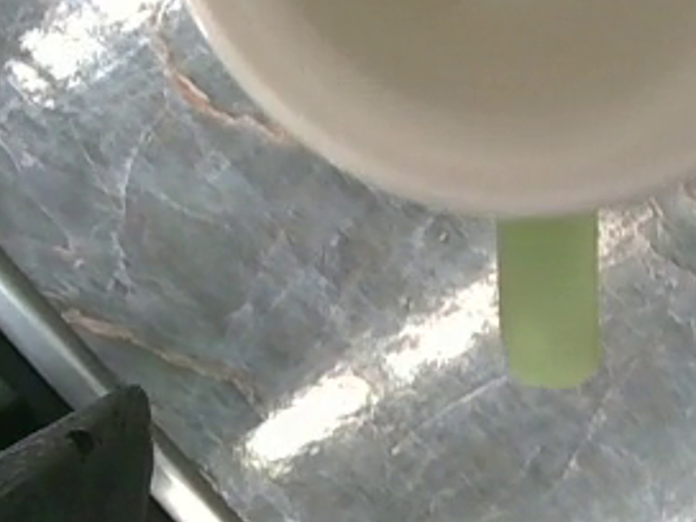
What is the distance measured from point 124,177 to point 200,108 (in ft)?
0.079

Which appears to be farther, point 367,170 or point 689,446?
point 689,446

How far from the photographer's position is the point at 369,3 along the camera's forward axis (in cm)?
14.6

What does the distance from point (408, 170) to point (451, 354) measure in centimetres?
12.5

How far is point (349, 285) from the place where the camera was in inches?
9.02

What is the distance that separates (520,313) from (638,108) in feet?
0.103

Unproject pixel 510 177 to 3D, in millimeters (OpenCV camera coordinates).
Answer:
(19, -9, 114)

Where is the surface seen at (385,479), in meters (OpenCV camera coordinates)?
(0.009, 0.054, 0.247)

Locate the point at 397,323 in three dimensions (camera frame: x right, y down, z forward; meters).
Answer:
(0.012, 0.015, 0.231)

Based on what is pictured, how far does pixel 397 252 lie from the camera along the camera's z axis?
0.225 metres

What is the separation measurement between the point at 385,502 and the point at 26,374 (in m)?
0.092

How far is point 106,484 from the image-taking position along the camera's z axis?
0.134 metres

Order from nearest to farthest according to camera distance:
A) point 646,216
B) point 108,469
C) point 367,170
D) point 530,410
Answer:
point 367,170 → point 108,469 → point 646,216 → point 530,410

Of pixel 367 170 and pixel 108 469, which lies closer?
pixel 367 170

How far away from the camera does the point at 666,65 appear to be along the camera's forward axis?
12.8 centimetres

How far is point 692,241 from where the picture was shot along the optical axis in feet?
0.708

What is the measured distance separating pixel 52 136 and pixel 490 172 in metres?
0.137

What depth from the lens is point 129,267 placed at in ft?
0.767

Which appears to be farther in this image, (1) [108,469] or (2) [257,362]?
(2) [257,362]

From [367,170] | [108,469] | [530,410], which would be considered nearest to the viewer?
[367,170]

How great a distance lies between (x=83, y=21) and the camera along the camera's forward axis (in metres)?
0.215

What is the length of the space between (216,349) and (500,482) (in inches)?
3.00

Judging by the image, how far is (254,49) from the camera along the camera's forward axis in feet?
0.366
